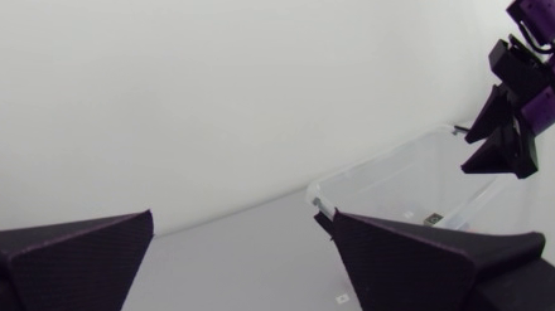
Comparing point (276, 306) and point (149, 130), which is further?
point (149, 130)

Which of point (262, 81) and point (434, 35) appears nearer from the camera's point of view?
point (262, 81)

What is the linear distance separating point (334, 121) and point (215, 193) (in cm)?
35.4

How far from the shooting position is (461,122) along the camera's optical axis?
859mm

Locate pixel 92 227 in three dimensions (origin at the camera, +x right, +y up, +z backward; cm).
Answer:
(-4.8, -2.0, -6.3)

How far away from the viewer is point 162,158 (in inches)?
24.73

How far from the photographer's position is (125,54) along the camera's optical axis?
0.536m

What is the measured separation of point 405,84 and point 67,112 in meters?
0.902

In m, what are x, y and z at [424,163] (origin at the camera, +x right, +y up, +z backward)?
(0.250, -0.014, -0.440)

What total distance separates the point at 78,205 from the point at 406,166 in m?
0.739

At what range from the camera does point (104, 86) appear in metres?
0.540

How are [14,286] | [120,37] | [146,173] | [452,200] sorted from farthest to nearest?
[146,173], [120,37], [452,200], [14,286]

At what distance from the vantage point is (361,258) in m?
0.085

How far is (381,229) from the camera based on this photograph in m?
0.075

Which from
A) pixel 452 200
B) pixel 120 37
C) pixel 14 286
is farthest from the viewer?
pixel 120 37

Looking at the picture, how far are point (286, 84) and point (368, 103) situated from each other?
0.242 metres

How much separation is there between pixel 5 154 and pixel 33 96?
7.54 inches

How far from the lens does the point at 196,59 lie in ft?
1.928

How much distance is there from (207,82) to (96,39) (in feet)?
0.918

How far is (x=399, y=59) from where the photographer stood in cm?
73.6

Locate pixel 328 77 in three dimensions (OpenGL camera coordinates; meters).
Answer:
(0.131, 0.193, -0.690)

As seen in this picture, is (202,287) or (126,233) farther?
(202,287)

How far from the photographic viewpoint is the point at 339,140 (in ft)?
2.451
